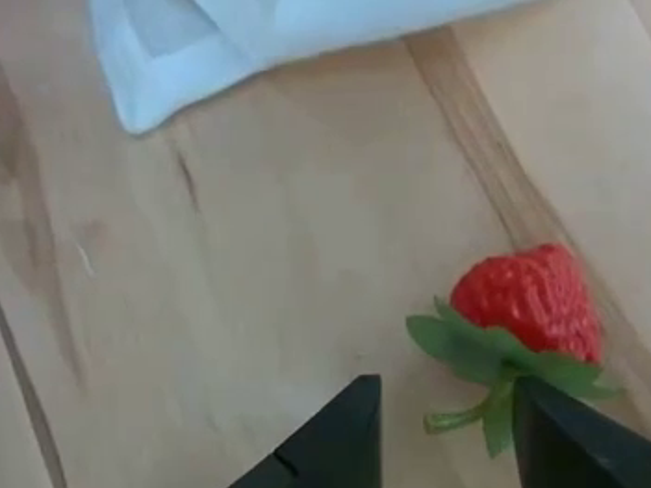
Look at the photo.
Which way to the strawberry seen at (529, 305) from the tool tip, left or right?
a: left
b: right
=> b
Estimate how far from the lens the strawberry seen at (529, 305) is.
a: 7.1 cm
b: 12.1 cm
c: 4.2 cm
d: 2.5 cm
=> b
